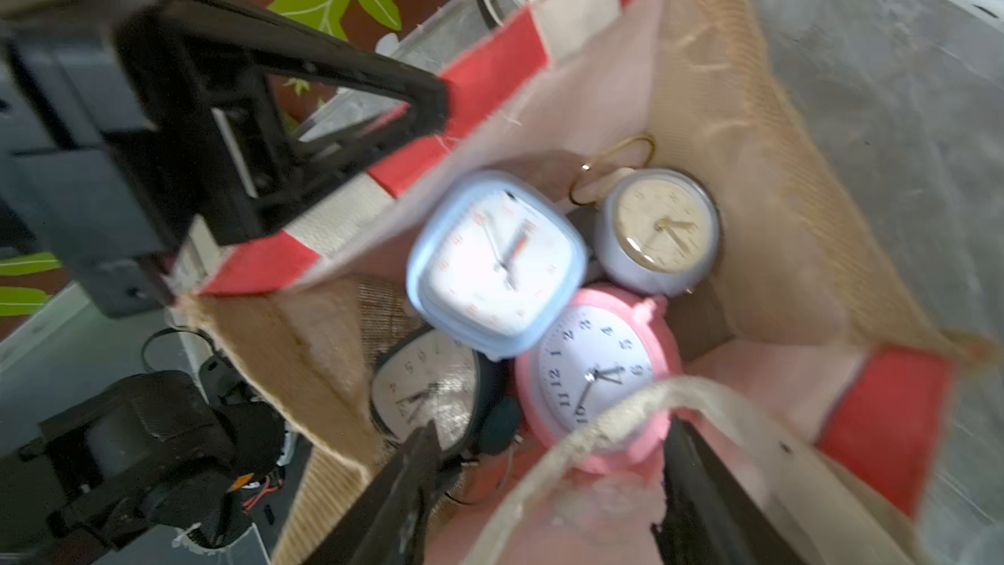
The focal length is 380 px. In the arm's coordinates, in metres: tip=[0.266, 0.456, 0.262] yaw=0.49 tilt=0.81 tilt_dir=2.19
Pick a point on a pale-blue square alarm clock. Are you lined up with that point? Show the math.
Pale-blue square alarm clock: at (497, 261)
Where the gripper would land if lowered straight down: (577, 401)
Gap right in the picture ≈ -0.041 m
Gap up in the picture ≈ 0.072 m
Picture right, in the arm's axes = (cos(yaw), sin(yaw)) = (cos(0.49), sin(0.49)) = (0.882, 0.471)
Picture up, in the arm's axes = (-sin(yaw), cos(yaw)) = (-0.471, 0.882)
Move = gap right · picture right + gap up · picture up = -0.041 · (0.882, 0.471) + 0.072 · (-0.471, 0.882) = (-0.070, 0.044) m
New position = tip + move = (0.266, 0.456) + (-0.070, 0.044) = (0.196, 0.500) m
Length of the move = √((-0.070)² + 0.044²) = 0.083 m
Lined up (within 0.02 m)? 0.083 ≥ 0.02, so no
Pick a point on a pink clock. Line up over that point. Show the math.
Pink clock: at (596, 362)
Where the gripper would land if lowered straight down: (577, 401)
Gap right in the picture ≈ 0.012 m
Gap up in the picture ≈ 0.023 m
Picture right, in the arm's axes = (cos(yaw), sin(yaw)) = (cos(0.49), sin(0.49)) = (0.882, 0.471)
Picture up, in the arm's axes = (-sin(yaw), cos(yaw)) = (-0.471, 0.882)
Move = gap right · picture right + gap up · picture up = 0.012 · (0.882, 0.471) + 0.023 · (-0.471, 0.882) = (0.000, 0.026) m
New position = tip + move = (0.266, 0.456) + (0.000, 0.026) = (0.266, 0.482) m
Length of the move = √(0.000² + 0.026²) = 0.026 m
Already lined up (within 0.02 m)? 0.026 ≥ 0.02, so no
